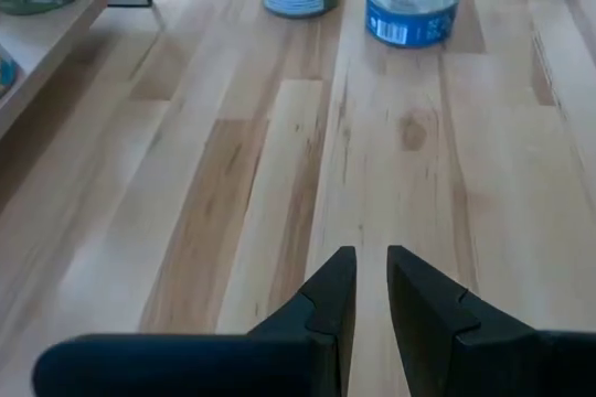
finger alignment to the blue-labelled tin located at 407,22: 2 in to the right, 4 in up.
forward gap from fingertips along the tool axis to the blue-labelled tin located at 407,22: 9 in.
